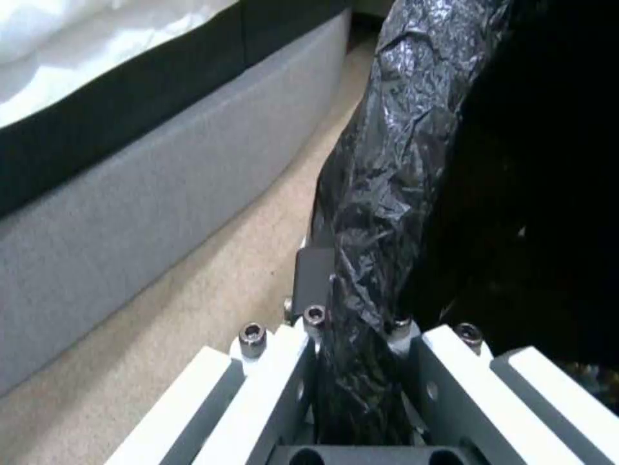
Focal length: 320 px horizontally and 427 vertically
Question: What depth would a depth sensor at the camera report for pixel (84, 55)?
Answer: Pixel (84, 55) has a depth from the camera of 29.6 cm.

Question: Range to pixel (161, 316)?
Answer: The distance from the camera to pixel (161, 316) is 47.9 cm.

Question: Tell me how far into the scene pixel (88, 203) sits, measured from the camera.
Answer: Pixel (88, 203) lies at roughly 38.6 cm from the camera.

